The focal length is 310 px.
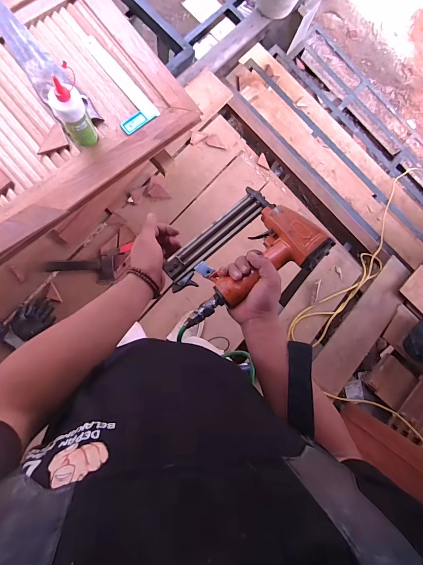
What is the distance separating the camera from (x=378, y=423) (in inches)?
49.44

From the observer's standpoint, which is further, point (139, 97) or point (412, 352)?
point (412, 352)

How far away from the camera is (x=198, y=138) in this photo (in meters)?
1.333

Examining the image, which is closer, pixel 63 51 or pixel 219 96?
pixel 63 51

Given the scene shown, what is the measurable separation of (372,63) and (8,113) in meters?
2.248

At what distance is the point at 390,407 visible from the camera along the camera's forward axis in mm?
1399

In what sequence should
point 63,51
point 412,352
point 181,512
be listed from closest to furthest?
point 181,512 < point 63,51 < point 412,352

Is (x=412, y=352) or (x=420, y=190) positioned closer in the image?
(x=412, y=352)

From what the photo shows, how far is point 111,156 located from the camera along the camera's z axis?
83.3cm

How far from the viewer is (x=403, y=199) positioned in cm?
185.7

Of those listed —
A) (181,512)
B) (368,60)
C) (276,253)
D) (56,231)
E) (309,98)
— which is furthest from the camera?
(368,60)

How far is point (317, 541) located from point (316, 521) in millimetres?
12

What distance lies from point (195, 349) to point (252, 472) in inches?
9.41

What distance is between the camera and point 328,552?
0.188 meters

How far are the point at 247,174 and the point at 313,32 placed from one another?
1.421m

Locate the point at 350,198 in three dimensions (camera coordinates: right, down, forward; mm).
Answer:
(774, -471, 1639)

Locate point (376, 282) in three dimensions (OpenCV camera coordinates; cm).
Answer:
(80.3, -0.9, 146.4)

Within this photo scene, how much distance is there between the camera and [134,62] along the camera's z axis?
2.732 ft

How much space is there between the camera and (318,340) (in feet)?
4.681

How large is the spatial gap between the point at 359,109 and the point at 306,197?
70.7 cm

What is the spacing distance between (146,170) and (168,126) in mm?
510

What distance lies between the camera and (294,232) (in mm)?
475

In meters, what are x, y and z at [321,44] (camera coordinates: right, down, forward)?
(0.723, -1.566, 1.861)
